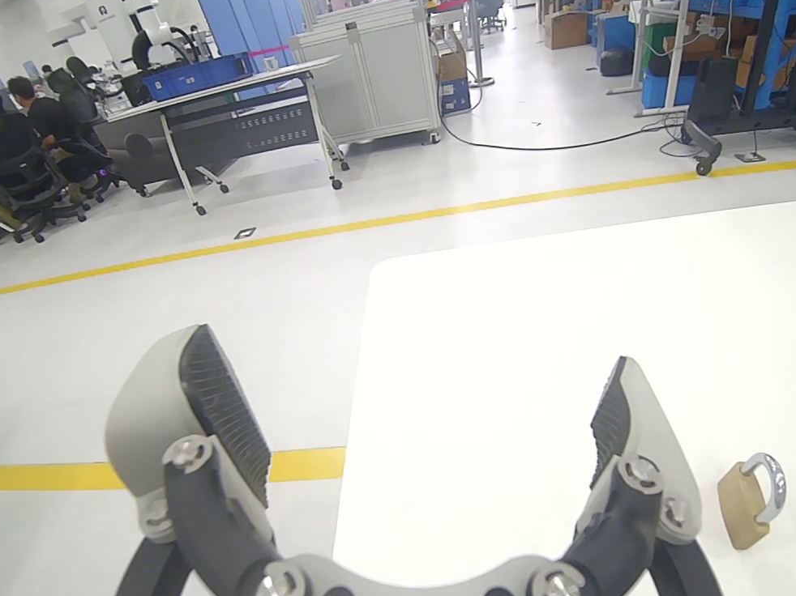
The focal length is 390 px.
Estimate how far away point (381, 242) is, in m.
2.012
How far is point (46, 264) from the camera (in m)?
2.726
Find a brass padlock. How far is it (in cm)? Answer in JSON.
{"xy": [748, 502], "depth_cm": 23.6}
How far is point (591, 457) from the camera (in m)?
0.298
